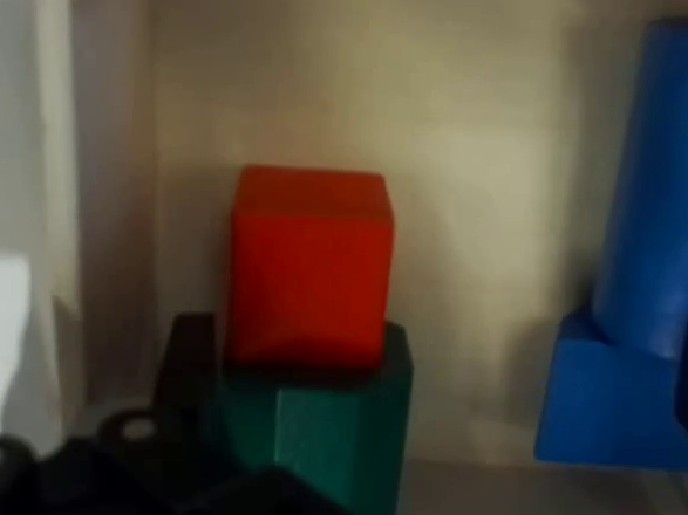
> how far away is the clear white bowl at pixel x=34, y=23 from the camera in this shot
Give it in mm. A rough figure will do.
no clear white bowl visible
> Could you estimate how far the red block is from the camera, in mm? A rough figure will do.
160
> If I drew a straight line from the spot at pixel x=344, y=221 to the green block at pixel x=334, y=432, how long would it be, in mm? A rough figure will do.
39
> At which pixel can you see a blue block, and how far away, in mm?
x=611, y=403, 177 mm
